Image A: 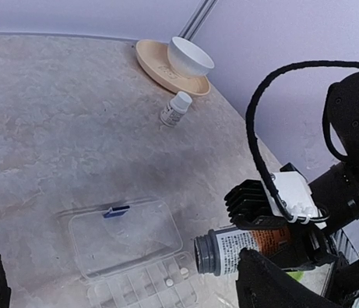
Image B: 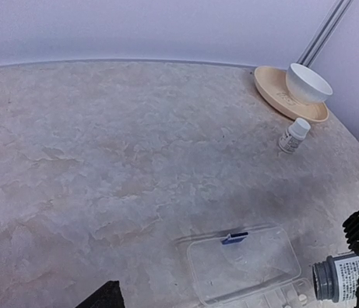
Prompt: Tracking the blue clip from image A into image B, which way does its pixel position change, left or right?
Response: Right

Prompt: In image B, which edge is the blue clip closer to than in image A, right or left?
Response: Right

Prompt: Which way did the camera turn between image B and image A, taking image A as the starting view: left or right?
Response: Left

